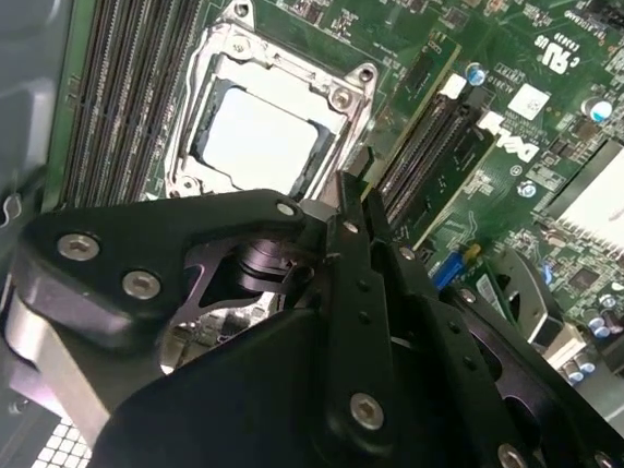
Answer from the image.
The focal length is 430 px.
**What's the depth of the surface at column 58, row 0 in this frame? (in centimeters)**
It's about 16.5 centimeters away.

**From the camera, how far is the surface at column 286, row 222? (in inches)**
About 4.5 inches from the camera.

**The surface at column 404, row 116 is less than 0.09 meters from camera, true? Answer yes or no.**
No.

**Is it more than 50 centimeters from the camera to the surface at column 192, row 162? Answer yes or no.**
No.

